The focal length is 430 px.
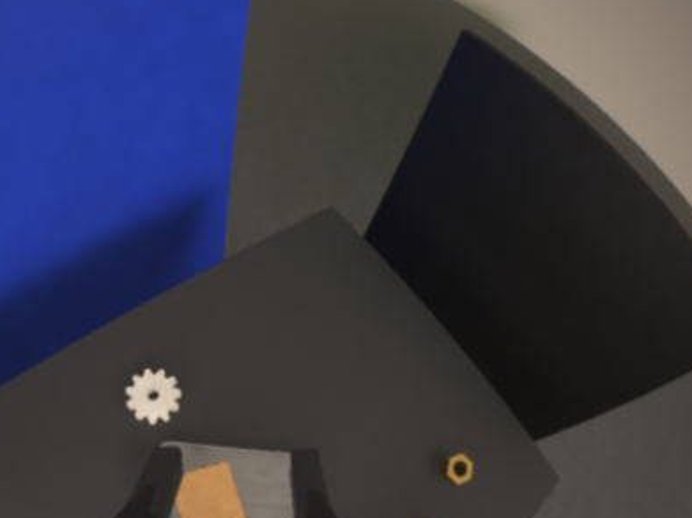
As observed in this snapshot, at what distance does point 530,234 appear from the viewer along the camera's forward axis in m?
0.589

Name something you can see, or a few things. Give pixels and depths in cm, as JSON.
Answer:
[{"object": "tray", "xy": [257, 497], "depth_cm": 37.6}, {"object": "gear", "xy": [146, 389], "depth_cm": 39.5}, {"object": "nut", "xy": [450, 472], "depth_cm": 43.6}, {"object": "box", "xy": [209, 501], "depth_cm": 32.3}]

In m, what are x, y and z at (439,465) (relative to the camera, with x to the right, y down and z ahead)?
(0.118, 0.235, 0.455)

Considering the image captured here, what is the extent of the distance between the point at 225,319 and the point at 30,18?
0.433m

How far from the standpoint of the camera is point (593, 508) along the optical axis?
4.214ft

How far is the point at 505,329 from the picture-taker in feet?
2.276

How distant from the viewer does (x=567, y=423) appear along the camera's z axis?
2.133 feet

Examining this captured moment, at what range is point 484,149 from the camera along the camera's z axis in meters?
0.587

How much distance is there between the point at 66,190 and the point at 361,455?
1.869ft

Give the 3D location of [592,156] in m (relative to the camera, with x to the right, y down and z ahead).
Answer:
(0.308, -0.133, 0.470)

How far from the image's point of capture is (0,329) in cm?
62.5

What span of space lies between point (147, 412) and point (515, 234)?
541 millimetres

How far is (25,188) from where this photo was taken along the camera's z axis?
0.494 meters

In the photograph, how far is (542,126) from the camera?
0.504 meters
